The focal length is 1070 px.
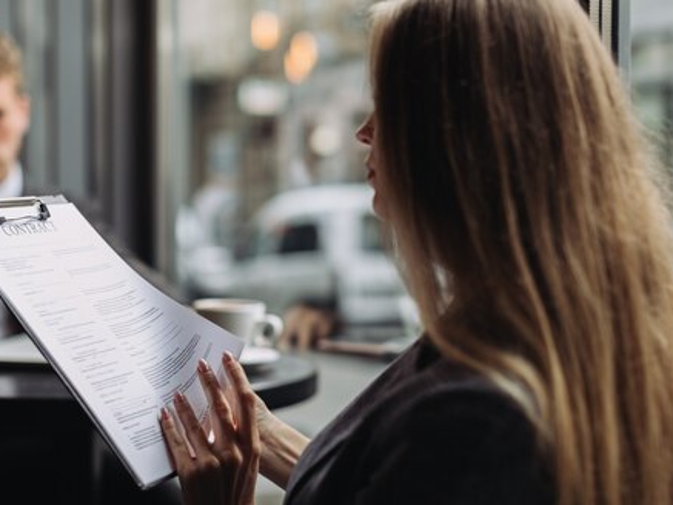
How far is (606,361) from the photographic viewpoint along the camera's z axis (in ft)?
2.78

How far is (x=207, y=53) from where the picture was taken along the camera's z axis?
12.6 meters

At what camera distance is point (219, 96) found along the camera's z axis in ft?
37.8

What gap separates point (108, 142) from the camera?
327cm

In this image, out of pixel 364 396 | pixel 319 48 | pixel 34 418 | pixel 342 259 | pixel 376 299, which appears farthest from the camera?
pixel 319 48

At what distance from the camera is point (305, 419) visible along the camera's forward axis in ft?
8.94

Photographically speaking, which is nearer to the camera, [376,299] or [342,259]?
[376,299]

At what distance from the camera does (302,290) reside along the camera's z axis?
6.42 meters

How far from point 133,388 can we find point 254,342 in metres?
0.76

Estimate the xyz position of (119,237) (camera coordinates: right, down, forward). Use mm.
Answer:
(-660, -44, 3226)

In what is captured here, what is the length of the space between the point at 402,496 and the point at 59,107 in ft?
9.28

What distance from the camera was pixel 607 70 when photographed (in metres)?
0.91

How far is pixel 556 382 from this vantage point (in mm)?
817

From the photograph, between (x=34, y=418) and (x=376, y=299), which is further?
(x=376, y=299)

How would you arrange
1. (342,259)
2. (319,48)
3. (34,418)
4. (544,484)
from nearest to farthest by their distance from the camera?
(544,484) → (34,418) → (342,259) → (319,48)

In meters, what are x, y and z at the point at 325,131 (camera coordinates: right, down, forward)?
(-0.09, -0.99, 8.73)

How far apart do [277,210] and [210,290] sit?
117 centimetres

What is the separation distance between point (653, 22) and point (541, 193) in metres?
5.28

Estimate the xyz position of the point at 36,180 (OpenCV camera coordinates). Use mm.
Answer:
(-1026, -245, 3611)

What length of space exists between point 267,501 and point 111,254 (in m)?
0.52

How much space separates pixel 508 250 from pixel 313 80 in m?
8.36

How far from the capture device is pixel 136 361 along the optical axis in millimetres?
1071

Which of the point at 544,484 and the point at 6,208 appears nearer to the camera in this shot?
the point at 544,484
